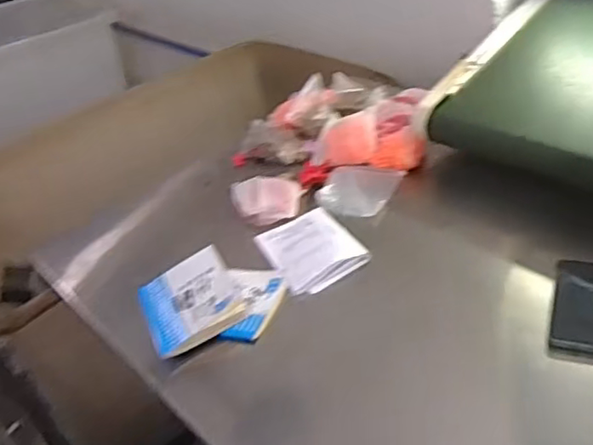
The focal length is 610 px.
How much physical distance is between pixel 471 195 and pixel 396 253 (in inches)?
7.44

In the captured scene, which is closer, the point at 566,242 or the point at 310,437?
the point at 566,242

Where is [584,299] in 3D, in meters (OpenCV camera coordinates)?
(0.405, 0.108, 0.816)

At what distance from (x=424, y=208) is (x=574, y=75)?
1.244 ft

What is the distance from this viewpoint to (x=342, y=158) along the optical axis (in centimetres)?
125.6

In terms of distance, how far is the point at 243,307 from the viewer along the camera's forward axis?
3.173 ft

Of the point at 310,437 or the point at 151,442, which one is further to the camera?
the point at 310,437

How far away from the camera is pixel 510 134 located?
3.710ft

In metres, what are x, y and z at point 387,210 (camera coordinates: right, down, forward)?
(0.172, -0.024, 1.111)

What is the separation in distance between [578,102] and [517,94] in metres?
0.133

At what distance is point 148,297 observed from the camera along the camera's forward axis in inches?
39.81

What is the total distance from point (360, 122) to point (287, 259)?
0.366 m

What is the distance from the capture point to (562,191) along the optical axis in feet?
3.550

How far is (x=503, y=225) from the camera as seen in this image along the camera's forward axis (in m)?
1.152

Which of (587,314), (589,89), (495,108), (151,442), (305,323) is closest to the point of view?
(587,314)

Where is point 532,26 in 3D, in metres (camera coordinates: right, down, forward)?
(0.522, -0.430, 1.226)

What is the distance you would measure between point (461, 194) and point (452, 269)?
6.13 inches

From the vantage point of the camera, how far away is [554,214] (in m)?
1.101

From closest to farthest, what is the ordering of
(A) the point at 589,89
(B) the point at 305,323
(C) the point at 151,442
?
1. (A) the point at 589,89
2. (C) the point at 151,442
3. (B) the point at 305,323

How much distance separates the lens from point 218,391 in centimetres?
184.5

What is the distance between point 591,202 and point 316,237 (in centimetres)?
50.8

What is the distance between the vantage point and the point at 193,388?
179.1 centimetres

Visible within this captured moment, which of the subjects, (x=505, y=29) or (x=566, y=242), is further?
(x=505, y=29)
